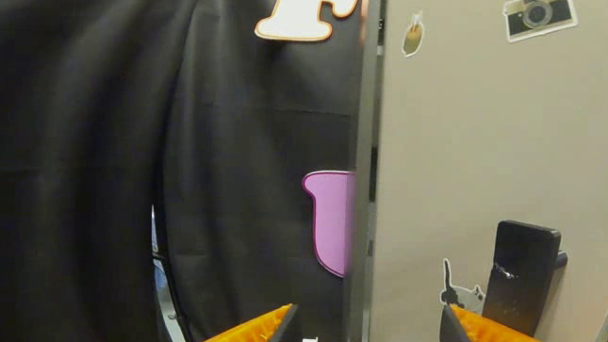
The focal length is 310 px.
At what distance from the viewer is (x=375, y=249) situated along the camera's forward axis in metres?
0.289

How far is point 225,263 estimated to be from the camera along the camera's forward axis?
2.126 feet

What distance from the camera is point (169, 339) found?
0.601 meters

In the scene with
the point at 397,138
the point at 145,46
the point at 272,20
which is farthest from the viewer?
the point at 272,20

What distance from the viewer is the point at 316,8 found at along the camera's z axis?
58.3cm

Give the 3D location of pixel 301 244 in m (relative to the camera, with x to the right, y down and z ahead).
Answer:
(-0.011, 0.184, 0.653)

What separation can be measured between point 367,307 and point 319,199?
35.7 centimetres

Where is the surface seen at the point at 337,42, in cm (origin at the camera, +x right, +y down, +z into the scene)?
(5.9, -31.2, 59.3)

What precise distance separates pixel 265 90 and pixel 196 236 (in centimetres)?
38.3

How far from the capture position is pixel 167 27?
52.4cm

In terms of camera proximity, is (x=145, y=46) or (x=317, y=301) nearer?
(x=145, y=46)

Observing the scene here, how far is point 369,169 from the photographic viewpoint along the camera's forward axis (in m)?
0.292

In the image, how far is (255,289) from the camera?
0.657 m

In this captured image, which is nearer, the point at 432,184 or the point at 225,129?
the point at 432,184

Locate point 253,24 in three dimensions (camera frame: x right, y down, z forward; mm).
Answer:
(-133, -370, 607)

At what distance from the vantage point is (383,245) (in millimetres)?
275

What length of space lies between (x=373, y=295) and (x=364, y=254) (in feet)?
0.178

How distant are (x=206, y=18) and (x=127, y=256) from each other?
59.4cm

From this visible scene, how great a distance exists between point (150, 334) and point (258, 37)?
2.521 feet

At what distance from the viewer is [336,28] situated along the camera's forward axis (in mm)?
590

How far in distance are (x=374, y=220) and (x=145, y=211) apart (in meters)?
0.471

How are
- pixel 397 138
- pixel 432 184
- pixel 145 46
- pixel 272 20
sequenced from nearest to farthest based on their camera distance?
pixel 432 184 < pixel 397 138 < pixel 145 46 < pixel 272 20

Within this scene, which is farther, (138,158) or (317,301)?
(317,301)
